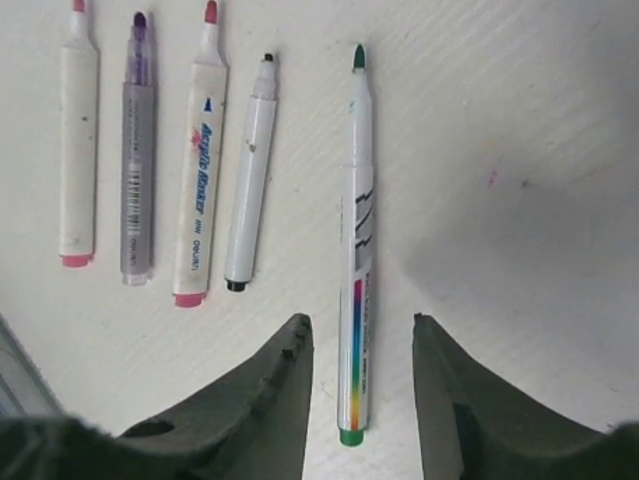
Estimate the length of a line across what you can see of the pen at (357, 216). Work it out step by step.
Actual size: about 13.5 cm
Edge pixels: (352, 445), (362, 45)
Apparent size = sqrt((362 - 352)^2 + (445 - 45)^2) = 400 px
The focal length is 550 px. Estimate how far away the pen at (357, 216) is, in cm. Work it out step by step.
Depth = focal length * actual size / apparent size = 550 * 13.5 / 400 = 18.6 cm
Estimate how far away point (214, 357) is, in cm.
22.5
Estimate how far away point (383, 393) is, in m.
0.194
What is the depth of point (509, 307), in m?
0.167
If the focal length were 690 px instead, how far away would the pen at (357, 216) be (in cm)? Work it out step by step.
Depth = focal length * actual size / apparent size = 690 * 13.5 / 400 = 23.3 cm
